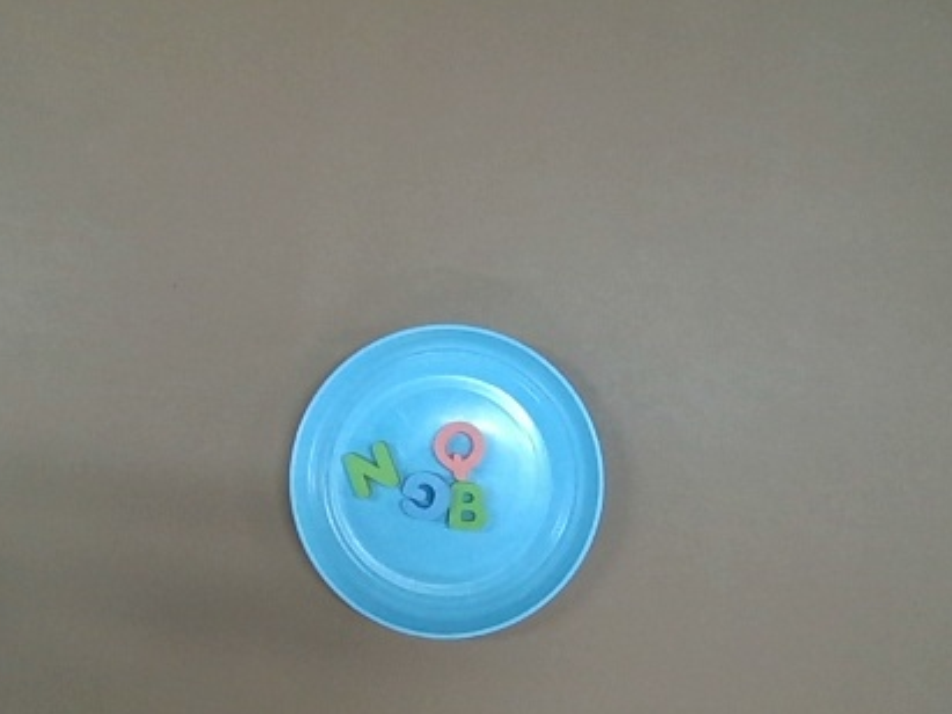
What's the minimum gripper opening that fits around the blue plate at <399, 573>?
Around 19.8 cm
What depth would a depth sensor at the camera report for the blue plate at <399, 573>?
Around 57.9 cm
